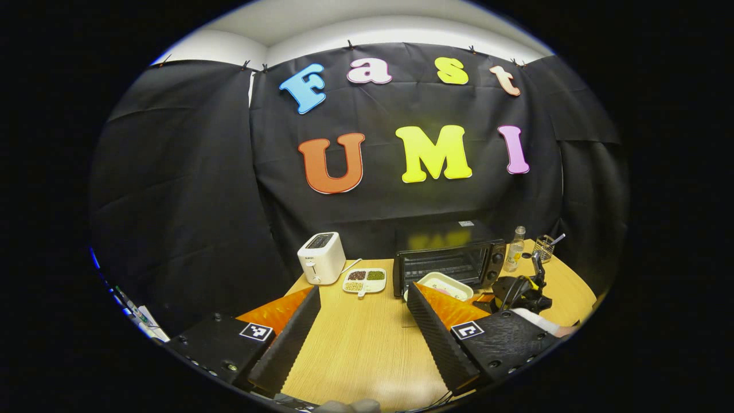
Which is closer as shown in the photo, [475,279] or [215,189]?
[475,279]

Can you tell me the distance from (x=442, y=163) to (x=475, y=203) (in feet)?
0.891

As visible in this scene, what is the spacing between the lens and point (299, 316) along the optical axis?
9.3 centimetres

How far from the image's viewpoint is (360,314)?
1.501 feet

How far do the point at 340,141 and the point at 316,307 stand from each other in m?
0.800

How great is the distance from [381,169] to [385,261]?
1.511ft

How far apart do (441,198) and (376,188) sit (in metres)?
0.304

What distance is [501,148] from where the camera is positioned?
2.251 ft

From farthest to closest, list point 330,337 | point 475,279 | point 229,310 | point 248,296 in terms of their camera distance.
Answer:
point 248,296
point 229,310
point 475,279
point 330,337

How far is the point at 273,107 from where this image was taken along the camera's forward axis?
0.741 metres

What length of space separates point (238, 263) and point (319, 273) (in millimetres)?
409

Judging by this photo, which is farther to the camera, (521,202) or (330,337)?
(521,202)

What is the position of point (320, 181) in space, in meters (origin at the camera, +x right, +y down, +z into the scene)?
(-0.205, -0.149, 0.814)

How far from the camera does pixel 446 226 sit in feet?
1.936

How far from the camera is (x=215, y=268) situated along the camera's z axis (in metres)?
0.534

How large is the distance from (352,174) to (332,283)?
53.2 centimetres

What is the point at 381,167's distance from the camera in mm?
799

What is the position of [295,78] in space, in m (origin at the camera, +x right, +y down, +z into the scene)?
(-0.386, -0.827, 0.703)

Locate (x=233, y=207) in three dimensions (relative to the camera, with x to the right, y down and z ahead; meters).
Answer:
(-0.583, -0.014, 0.656)

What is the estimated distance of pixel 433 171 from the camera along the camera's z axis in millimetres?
779

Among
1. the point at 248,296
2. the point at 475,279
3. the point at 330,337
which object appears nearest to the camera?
the point at 330,337

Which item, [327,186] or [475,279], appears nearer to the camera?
[475,279]

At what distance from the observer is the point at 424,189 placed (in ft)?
2.610
